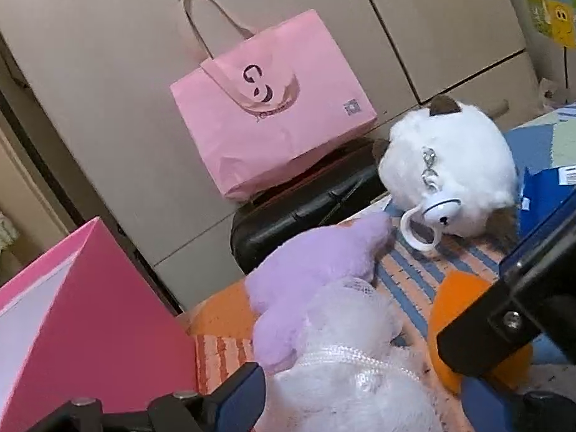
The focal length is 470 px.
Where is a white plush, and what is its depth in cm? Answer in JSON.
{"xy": [472, 166], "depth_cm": 23.1}
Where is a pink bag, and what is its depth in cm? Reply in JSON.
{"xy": [268, 107], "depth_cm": 78.9}
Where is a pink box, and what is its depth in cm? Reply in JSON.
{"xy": [78, 324], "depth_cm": 16.7}
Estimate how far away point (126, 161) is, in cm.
84.6
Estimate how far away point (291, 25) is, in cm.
77.8
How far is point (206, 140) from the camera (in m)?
0.785
